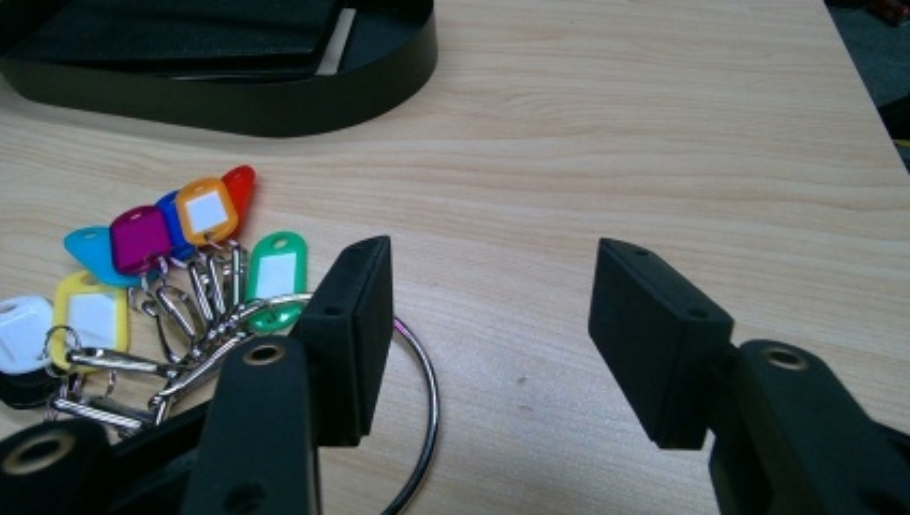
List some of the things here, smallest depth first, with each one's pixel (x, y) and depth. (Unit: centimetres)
1. colorful plastic key tag: [95, 312], 16.7 cm
2. colorful plastic key tag: [181, 249], 18.1 cm
3. colorful plastic key tag: [277, 265], 18.1 cm
4. colorful plastic key tag: [140, 243], 18.3 cm
5. colorful plastic key tag: [91, 247], 18.5 cm
6. colorful plastic key tag: [207, 213], 19.2 cm
7. colorful plastic key tag: [239, 183], 20.6 cm
8. black plastic tray: [395, 52], 23.2 cm

